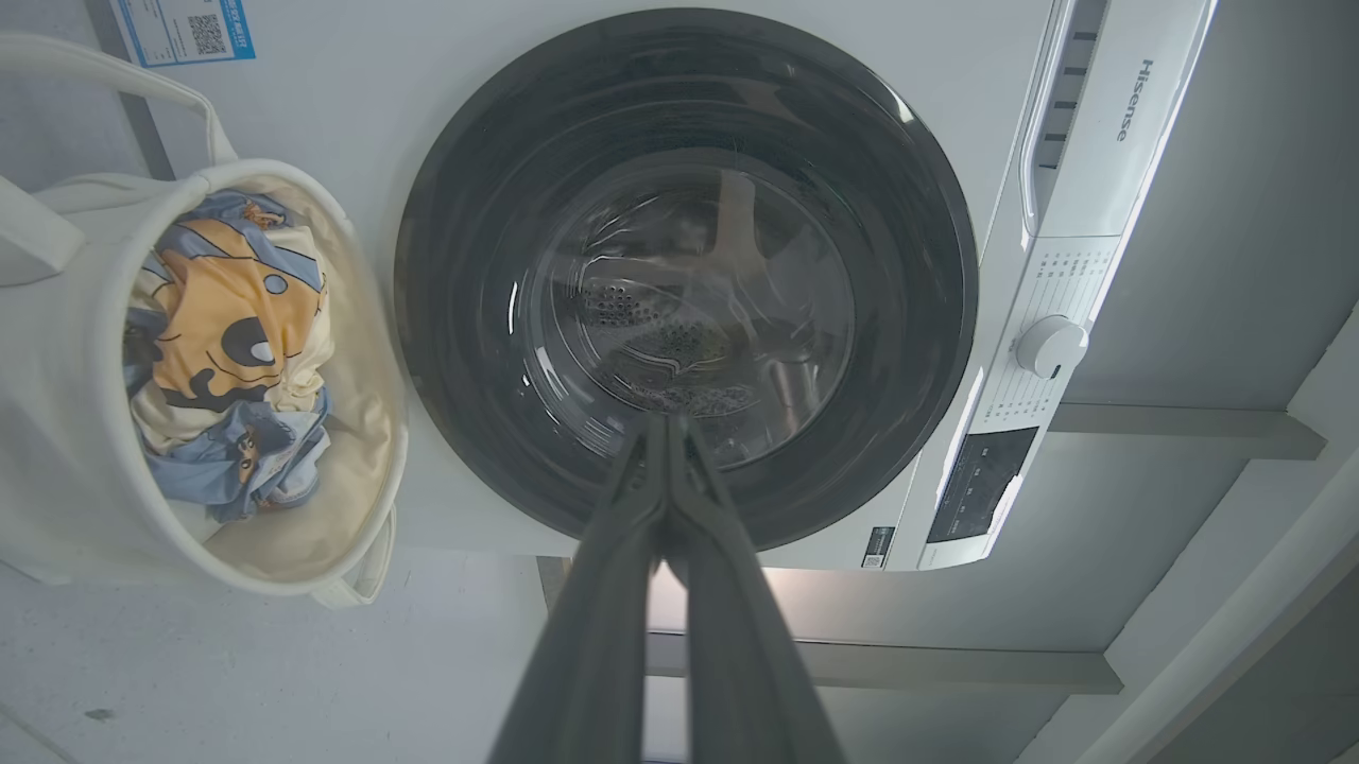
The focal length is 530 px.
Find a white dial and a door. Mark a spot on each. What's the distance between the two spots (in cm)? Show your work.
White dial: at (1049, 346), depth ≈ 50.0 cm
Door: at (468, 211), depth ≈ 40.0 cm
Offset across the image ≈ 53.0 cm
Depth offset = 50.0 − 40.0 = 10.0 cm
Total distance = √(offset across the image² + depth offset²) = √(53.0² + 10.0²) = 53.9 cm
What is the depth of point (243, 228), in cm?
33.2
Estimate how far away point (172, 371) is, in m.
0.317
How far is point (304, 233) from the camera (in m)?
0.363
